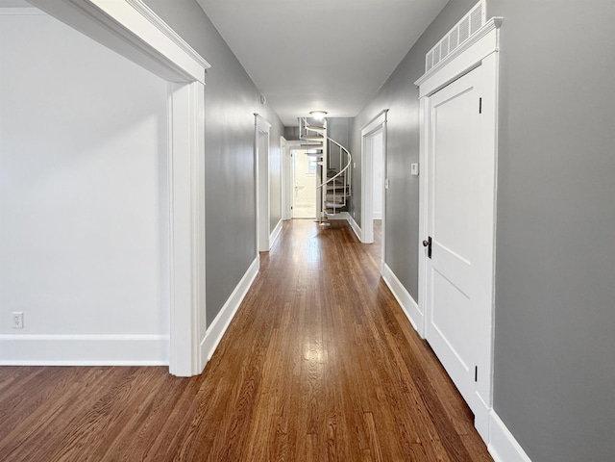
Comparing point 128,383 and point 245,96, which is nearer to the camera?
point 128,383

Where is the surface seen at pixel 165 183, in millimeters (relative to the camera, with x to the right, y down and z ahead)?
(-937, -315, 2615)

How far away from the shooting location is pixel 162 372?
2.61m

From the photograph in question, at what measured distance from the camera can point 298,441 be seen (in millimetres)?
1943

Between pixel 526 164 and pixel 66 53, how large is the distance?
278cm

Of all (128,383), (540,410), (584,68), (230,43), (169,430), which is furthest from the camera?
(230,43)

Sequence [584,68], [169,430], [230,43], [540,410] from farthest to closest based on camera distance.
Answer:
[230,43] > [169,430] > [540,410] > [584,68]

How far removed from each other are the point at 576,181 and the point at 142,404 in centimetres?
235

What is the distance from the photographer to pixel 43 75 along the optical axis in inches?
102

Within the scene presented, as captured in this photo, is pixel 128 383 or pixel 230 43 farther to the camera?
pixel 230 43

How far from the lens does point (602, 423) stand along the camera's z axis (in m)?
1.14

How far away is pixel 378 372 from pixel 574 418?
4.75 ft

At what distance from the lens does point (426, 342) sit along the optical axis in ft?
10.2

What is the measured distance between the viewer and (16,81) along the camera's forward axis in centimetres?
259

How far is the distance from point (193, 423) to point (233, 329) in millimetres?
1323

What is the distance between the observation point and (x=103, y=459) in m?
1.80

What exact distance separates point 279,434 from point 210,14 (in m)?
2.73

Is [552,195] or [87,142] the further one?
[87,142]

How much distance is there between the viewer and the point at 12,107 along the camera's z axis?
8.53 feet

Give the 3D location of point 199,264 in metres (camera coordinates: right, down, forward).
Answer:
(-0.72, 0.22, 2.63)

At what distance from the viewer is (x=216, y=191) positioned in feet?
10.2

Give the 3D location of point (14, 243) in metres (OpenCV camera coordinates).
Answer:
(-1.97, 0.09, 2.66)

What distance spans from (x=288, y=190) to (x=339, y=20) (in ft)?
24.7
